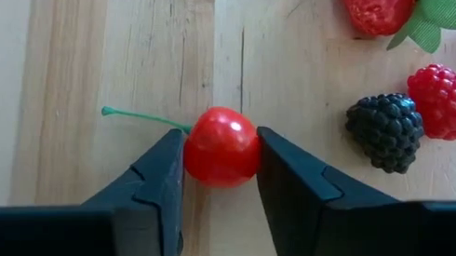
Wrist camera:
If you push the raspberry toward the centre of the photo, on which side of it are you, right or left? Right.
Scanning this photo from top to bottom, which of the red cherry near (221, 146) or the raspberry do you reach last? The red cherry.
Scanning upward from the bottom edge of the image, which of the raspberry or the red cherry near (221, 146) do you hit last? The raspberry.
If columns are counted from the image's left edge, is the blackberry's column number minus the red cherry near (221, 146)'s positive or negative? Positive.
Suppose the picture is rotated 270 degrees counterclockwise. Is the blackberry then in the top or bottom half? Bottom.
Which way must the camera pan, right or left, for the raspberry to arrive at the middle of the frame? Right.
